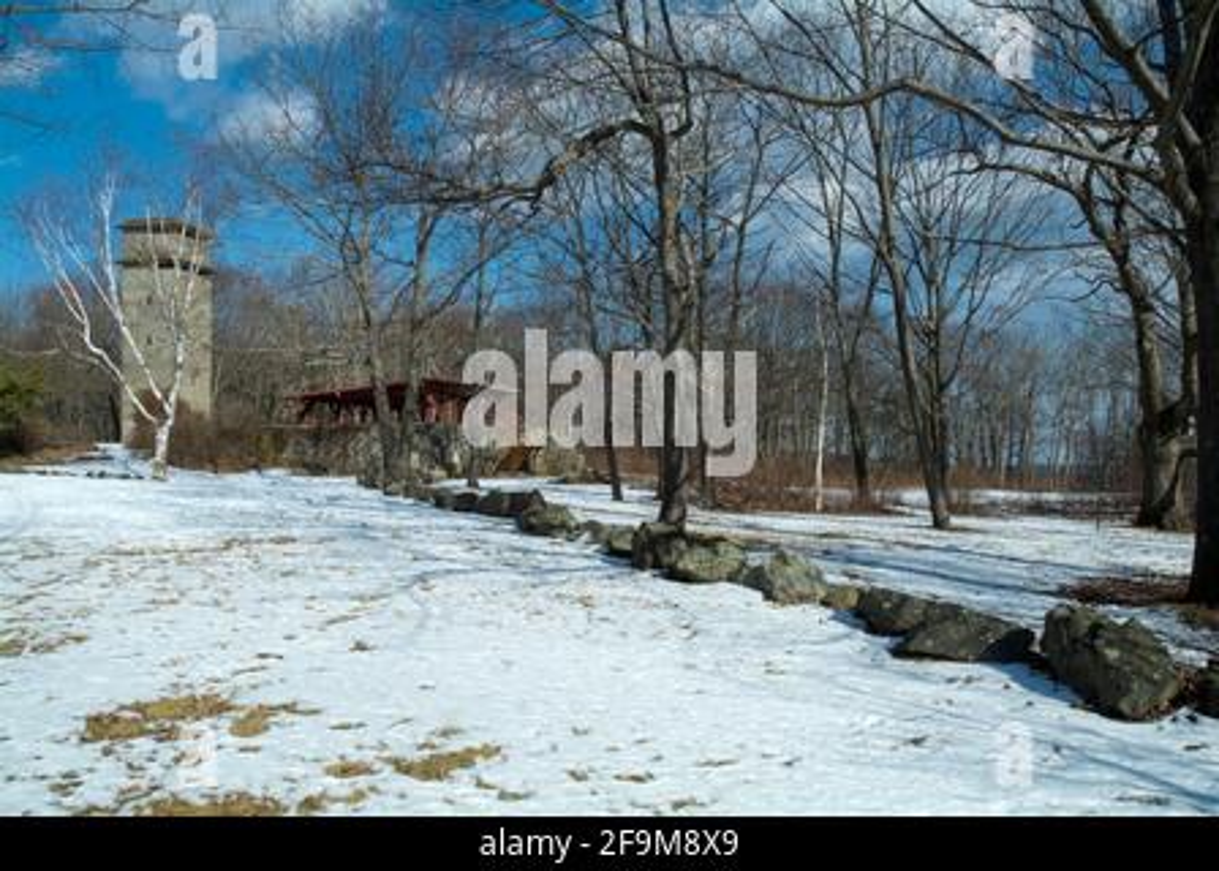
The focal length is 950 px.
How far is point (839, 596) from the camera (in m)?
7.207
